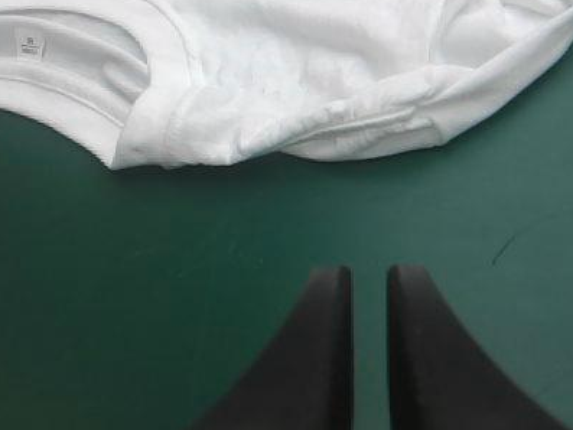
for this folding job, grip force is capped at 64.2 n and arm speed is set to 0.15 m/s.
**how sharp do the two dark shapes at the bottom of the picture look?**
blurry and out of focus

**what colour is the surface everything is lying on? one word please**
green

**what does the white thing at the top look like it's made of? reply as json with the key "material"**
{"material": "fabric"}

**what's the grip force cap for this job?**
the grip force is capped at 64.2 n.

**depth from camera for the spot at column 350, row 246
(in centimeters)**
27.2

